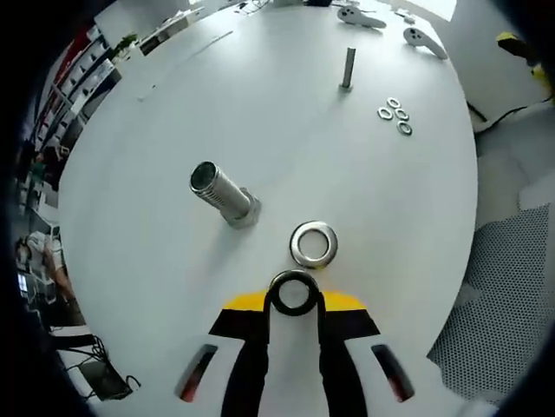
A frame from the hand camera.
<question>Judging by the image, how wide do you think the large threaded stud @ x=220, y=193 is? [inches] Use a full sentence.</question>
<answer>The width across the large threaded stud @ x=220, y=193 works out to 0.7 inches.</answer>
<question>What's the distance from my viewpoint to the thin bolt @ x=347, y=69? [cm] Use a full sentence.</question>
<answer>The thin bolt @ x=347, y=69 appears at a camera distance of 15.0 centimetres.</answer>
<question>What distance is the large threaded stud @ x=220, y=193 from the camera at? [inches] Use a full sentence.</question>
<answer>The distance between the lens and the large threaded stud @ x=220, y=193 is 3.9 inches.</answer>
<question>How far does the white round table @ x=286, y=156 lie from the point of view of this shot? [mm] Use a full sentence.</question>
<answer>From the viewpoint of this photo, the white round table @ x=286, y=156 is 160 millimetres away.</answer>
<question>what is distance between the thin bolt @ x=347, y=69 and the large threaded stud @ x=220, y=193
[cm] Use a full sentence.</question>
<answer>Measured in 3D, the distance from the thin bolt @ x=347, y=69 to the large threaded stud @ x=220, y=193 is 18.5 centimetres.</answer>
